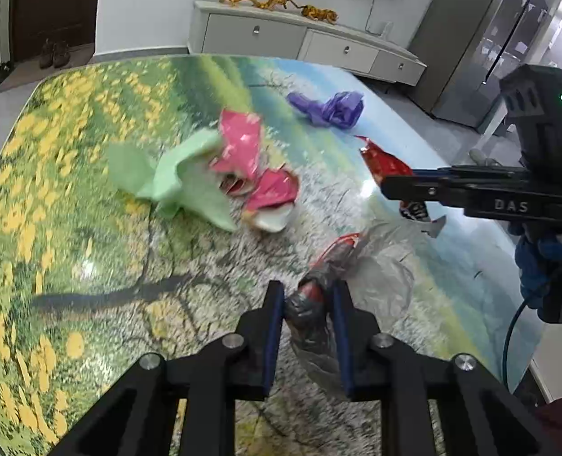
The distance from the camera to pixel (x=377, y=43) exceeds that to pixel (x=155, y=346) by 1396 mm.
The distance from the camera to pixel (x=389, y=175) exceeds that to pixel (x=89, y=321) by 58 mm.
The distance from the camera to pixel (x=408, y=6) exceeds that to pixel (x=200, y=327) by 1383 mm.
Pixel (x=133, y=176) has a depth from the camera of 174 mm.
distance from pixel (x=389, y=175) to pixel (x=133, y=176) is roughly 187 mm
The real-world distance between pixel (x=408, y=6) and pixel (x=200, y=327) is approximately 2575 mm.
